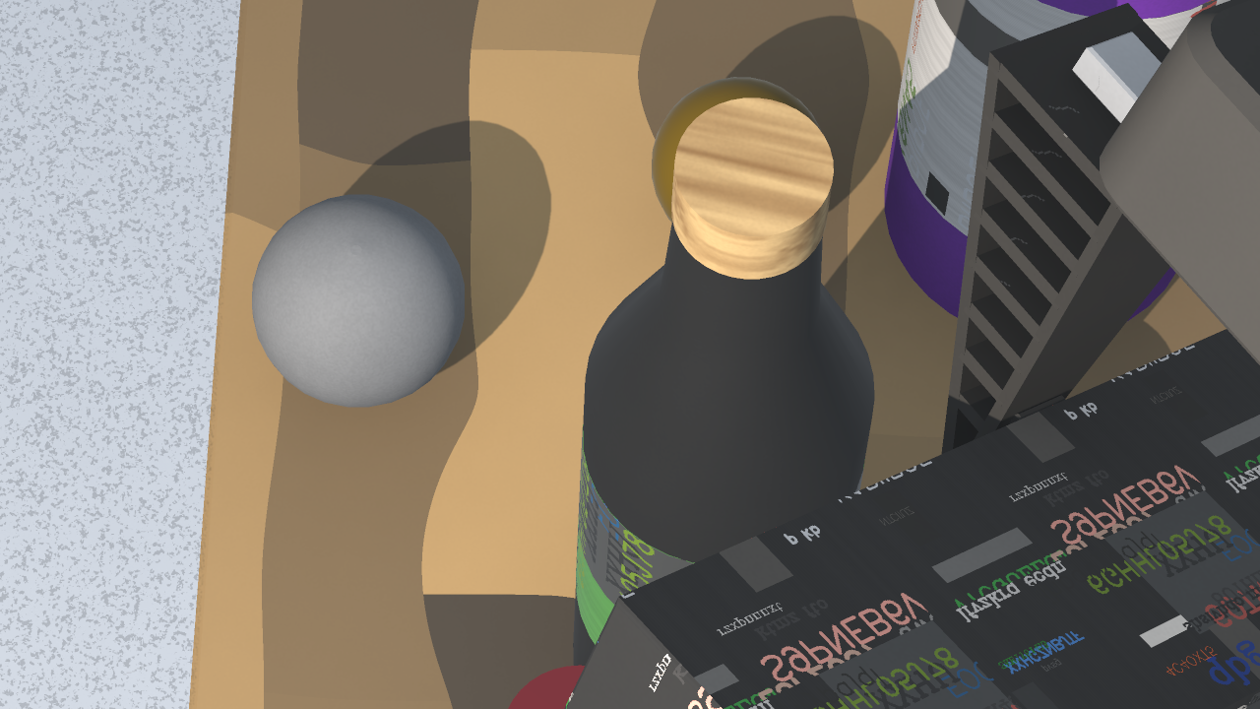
I want the one farther from the camera, the ball at (358,300) or the bottle at (721,367). Tell me briefly. -> The ball, by depth.
If I'm looking through this camera, how far away is the spot at pixel (608,462)? A rough figure will do. Tell me briefly. -> Roughly 92 cm.
What depth does the camera see the spot at pixel (1051,549) at? A rough figure will do. Answer in a sentence. -> Its depth is about 72 cm.
The spot at pixel (1196,388) vs the spot at pixel (94,82): is the first one nearer the camera? Reply YES or NO. -> YES
Depth estimate for the spot at pixel (586,418), please. A rough figure will do. Tell me briefly. -> Somewhere near 93 cm.
Is it the case that the spot at pixel (1219,182) lies farther from the camera than the spot at pixel (864,339)? Reply YES or NO. -> NO
